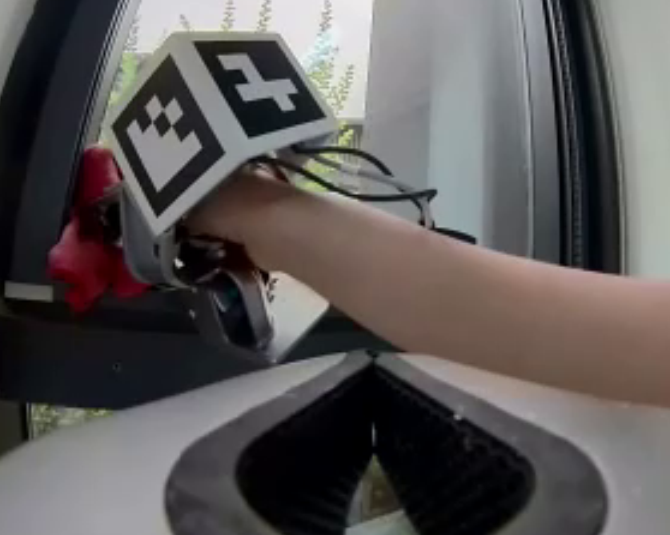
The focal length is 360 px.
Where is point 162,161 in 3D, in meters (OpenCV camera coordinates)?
(-0.074, -0.042, 0.142)

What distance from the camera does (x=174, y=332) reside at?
26.1 cm

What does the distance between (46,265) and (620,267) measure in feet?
2.338

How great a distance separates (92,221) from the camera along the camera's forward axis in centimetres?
21.4

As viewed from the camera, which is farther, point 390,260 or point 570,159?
point 570,159

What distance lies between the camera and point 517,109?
1.963 feet

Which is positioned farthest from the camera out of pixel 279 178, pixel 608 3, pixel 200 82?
pixel 608 3

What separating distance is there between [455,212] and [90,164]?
2.173 ft

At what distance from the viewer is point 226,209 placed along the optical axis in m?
0.175

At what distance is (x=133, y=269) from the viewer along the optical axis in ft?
0.586

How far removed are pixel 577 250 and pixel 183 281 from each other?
0.579m

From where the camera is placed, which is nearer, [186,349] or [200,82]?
[200,82]

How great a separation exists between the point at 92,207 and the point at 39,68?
0.099 m

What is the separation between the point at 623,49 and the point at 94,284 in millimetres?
811

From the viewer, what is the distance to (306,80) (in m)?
0.160

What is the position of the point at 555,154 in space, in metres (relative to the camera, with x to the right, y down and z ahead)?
(0.379, -0.178, 0.530)

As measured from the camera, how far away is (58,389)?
229mm

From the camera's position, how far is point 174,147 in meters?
0.138

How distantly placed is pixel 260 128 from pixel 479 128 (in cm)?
63.6

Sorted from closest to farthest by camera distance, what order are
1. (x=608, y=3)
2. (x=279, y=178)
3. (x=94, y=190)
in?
(x=279, y=178), (x=94, y=190), (x=608, y=3)

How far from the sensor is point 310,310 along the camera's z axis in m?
0.231

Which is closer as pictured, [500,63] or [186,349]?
[186,349]

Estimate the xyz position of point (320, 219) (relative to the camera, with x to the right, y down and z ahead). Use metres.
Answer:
(-0.007, -0.022, 0.169)
